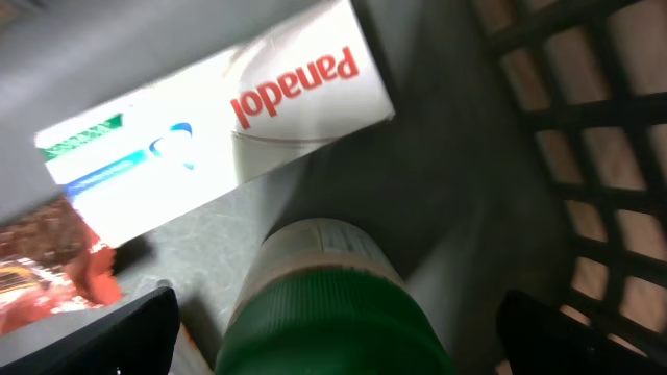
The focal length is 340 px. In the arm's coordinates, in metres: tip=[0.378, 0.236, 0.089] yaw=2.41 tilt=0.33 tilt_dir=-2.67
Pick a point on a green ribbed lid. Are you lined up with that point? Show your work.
Green ribbed lid: at (331, 322)
Spot straight below the gripper: (332, 307)
Error right in the image ≈ -0.002 m
Error up in the image ≈ 0.007 m, after correcting for the viewing angle (in raw pixels, the point is below the landing spot)
Image right, in the arm's axes = (cos(yaw), sin(yaw)) = (cos(2.41), sin(2.41)) = (-0.744, 0.668)
Image up, in the arm's axes = (-sin(yaw), cos(yaw)) = (-0.668, -0.744)
Move = error right · image right + error up · image up = -0.002 · (-0.744, 0.668) + 0.007 · (-0.668, -0.744) = (-0.003, -0.007) m
Goal = tip + move = (0.378, 0.236) + (-0.003, -0.007) = (0.375, 0.229) m
Distance to move = √((-0.003)² + (-0.007)²) = 0.008 m
Lined up (within 0.02 m)? 0.008 < 0.02, so yes
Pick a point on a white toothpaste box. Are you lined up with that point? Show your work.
White toothpaste box: at (151, 154)
Spot straight below the gripper: (332, 307)
Error right in the image ≈ -0.061 m
Error up in the image ≈ 0.041 m
Image right, in the arm's axes = (cos(yaw), sin(yaw)) = (cos(2.41), sin(2.41)) = (-0.744, 0.668)
Image up, in the arm's axes = (-sin(yaw), cos(yaw)) = (-0.668, -0.744)
Move = error right · image right + error up · image up = -0.061 · (-0.744, 0.668) + 0.041 · (-0.668, -0.744) = (0.018, -0.071) m
Goal = tip + move = (0.378, 0.236) + (0.018, -0.071) = (0.396, 0.165) m
Distance to move = √(0.018² + (-0.071)²) = 0.073 m
Lined up (within 0.02 m)? 0.073 ≥ 0.02, so no
